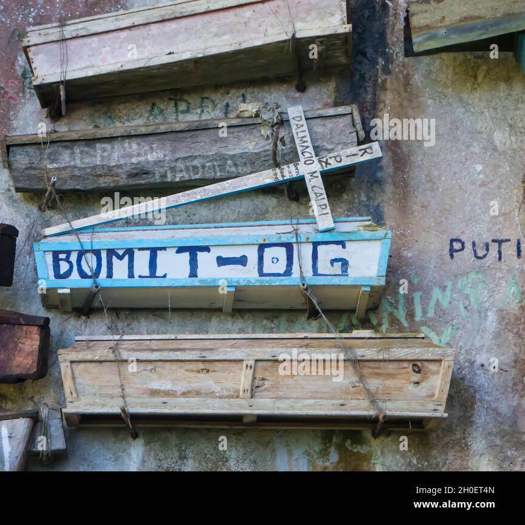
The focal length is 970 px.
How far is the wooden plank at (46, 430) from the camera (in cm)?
580.9
